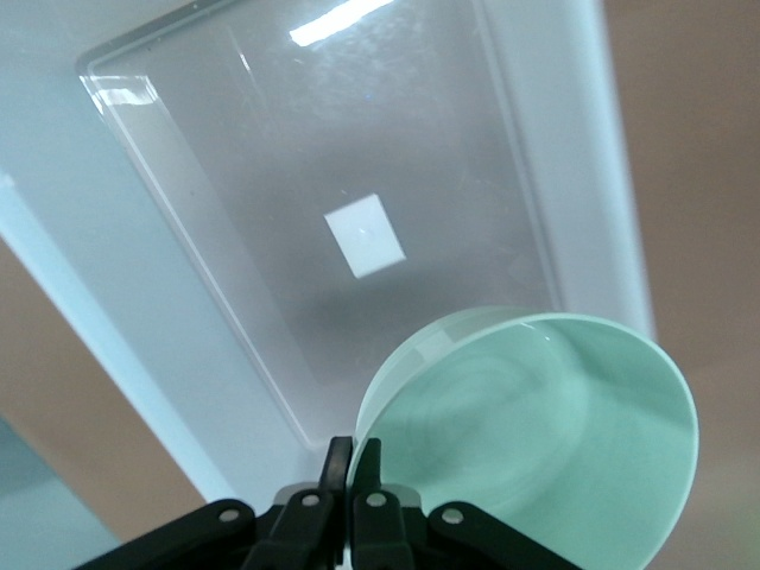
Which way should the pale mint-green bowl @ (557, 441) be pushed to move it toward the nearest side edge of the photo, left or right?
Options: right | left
right
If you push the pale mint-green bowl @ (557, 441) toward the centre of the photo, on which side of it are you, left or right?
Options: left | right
right
